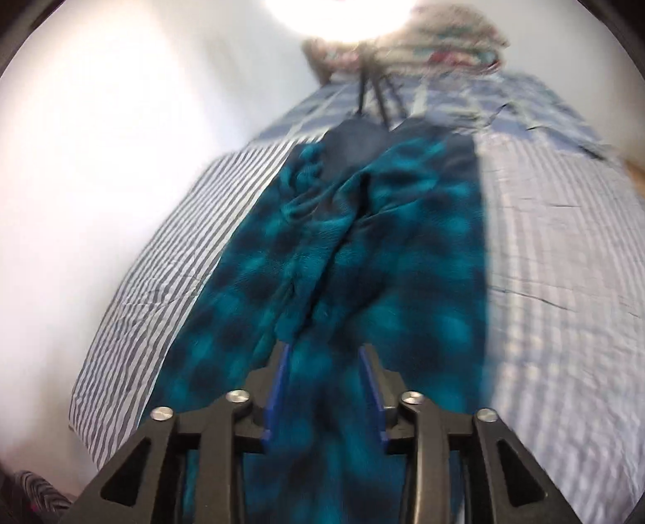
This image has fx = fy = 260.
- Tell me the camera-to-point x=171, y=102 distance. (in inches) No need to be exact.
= 17
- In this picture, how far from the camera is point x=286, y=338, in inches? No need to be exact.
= 7
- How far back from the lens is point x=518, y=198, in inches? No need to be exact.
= 9
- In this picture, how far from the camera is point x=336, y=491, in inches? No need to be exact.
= 4
